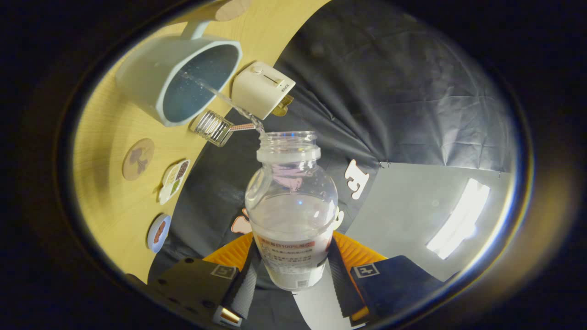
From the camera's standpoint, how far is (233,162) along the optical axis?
29.52 inches

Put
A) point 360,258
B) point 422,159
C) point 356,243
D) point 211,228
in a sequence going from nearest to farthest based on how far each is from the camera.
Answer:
point 360,258 → point 356,243 → point 211,228 → point 422,159

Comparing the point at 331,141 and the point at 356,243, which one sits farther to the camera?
the point at 331,141

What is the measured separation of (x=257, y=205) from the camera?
0.092m

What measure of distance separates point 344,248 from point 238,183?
752mm

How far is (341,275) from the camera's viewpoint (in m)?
0.069

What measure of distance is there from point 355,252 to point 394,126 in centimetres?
115.3

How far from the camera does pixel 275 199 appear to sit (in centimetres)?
8.9

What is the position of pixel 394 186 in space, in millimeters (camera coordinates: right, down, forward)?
(1009, 192, 1332)

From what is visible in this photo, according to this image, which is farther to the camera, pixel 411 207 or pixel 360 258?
pixel 411 207

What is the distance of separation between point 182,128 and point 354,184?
4.242 ft

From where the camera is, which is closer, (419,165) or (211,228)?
(211,228)

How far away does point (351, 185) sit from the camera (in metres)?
1.238

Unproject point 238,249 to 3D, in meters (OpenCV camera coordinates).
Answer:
(-0.047, 0.071, 0.097)

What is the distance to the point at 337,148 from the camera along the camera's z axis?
1126mm

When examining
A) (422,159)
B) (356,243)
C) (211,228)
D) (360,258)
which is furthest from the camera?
(422,159)

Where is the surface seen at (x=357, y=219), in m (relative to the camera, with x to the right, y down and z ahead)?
(0.645, 0.604, 1.448)

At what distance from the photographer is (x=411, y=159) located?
116.0cm

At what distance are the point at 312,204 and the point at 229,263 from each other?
7.5cm

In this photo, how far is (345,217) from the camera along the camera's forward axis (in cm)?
124.7

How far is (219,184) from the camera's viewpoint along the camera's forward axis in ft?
2.333

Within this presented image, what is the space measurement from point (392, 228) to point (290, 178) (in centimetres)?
158.4

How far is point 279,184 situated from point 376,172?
160.3cm
